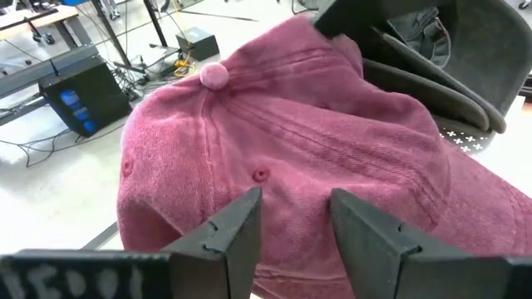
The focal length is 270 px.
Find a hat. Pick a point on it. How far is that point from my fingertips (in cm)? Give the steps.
Where the fingertips would meet: at (293, 199), depth ≈ 11.0 cm
Hat: at (279, 123), depth ≈ 14.0 cm
Ahead = object depth - fingertip depth = 14.0 - 11.0 = 3.0 cm
Right of the fingertips ≈ -0.4 cm
Down from the fingertips ≈ -3.4 cm
Straight-line distance = √(ahead² + right² + down²) = √(3.0² + (-0.4)² + (-3.4)²) = 4.6 cm
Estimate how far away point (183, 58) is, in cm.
297.8
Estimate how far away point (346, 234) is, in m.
0.089
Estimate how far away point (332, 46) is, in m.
0.152
